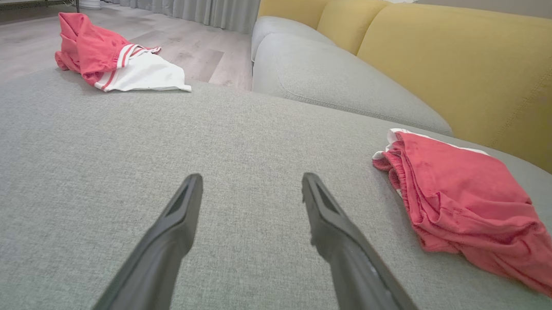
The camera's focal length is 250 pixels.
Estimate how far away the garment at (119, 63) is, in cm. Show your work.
Actual size: about 17.0 cm
Endpoints: (62, 39), (176, 88)
Apparent size = sqrt((176 - 62)^2 + (88 - 39)^2) = 124 px
Depth = focal length * actual size / apparent size = 250 * 17.0 / 124 = 34.3 cm
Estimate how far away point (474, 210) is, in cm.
22.0
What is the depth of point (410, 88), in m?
1.007
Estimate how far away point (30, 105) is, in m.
0.277
